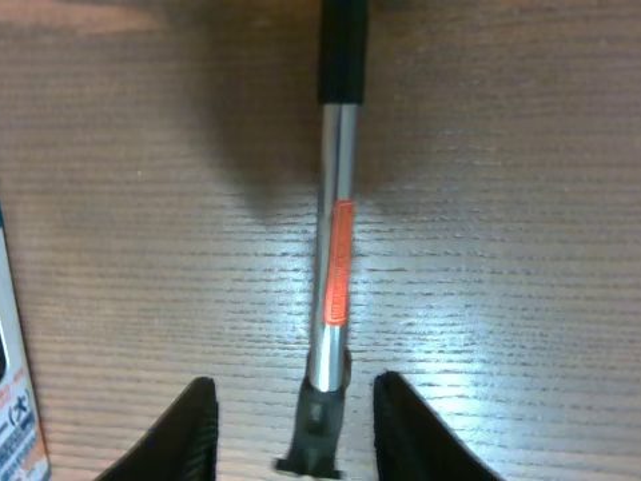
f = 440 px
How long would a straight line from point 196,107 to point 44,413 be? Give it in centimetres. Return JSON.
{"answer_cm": 14.9}
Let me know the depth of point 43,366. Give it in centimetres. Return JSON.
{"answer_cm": 17.4}
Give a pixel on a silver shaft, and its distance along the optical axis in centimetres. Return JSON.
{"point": [335, 254], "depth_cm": 11.9}
